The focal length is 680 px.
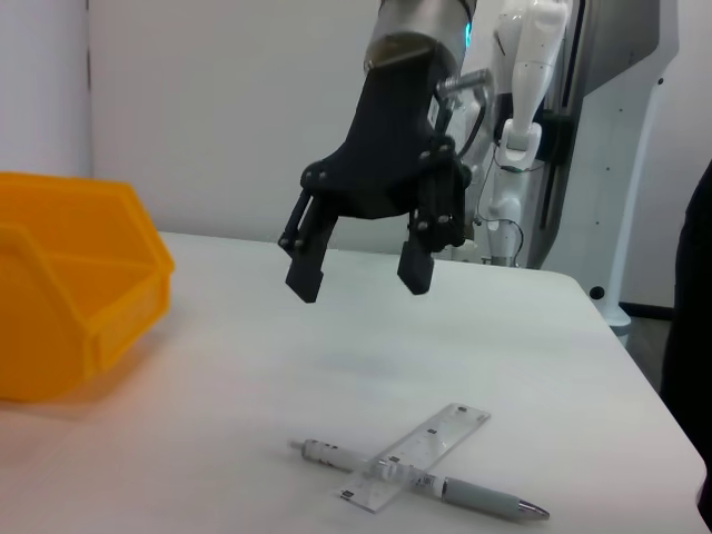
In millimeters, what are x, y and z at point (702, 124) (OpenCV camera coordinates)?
(1185, -489, 2291)

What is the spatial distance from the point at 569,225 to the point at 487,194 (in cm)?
32.0

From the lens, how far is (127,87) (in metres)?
0.828

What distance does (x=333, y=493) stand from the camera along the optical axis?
372 mm

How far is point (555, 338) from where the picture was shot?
0.609 meters

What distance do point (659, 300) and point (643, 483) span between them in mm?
2293

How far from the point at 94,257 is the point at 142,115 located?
1.199 feet

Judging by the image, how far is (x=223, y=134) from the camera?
0.833 m

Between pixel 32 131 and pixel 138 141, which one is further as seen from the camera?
pixel 138 141

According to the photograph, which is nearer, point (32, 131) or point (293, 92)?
point (32, 131)

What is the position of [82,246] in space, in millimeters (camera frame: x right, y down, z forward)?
(-203, -18, 522)

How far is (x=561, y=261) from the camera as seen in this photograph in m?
2.093

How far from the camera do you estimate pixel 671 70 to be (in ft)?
7.366

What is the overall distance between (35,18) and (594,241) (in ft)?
5.720

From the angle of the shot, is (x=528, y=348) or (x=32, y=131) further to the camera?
(x=32, y=131)

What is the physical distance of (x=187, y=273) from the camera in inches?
27.68

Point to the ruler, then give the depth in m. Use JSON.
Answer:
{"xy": [416, 454], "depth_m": 0.413}

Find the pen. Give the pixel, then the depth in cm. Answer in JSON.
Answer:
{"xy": [468, 493], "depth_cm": 36.6}

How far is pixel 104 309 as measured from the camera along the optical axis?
1.392 feet
